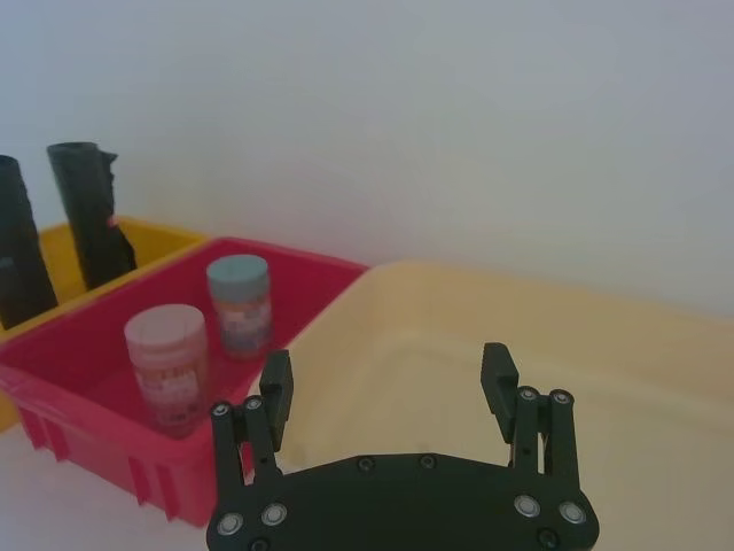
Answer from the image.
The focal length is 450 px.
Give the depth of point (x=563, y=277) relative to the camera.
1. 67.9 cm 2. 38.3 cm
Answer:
2
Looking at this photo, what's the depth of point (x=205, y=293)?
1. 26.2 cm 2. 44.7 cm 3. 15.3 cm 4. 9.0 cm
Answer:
2
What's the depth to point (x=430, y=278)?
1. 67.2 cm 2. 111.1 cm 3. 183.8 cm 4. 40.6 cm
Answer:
4
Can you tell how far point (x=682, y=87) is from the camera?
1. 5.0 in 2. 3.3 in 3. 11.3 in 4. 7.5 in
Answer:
3
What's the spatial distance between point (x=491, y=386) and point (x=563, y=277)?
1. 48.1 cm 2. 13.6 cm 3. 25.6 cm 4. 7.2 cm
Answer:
3
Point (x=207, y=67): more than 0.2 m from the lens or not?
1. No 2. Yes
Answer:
2
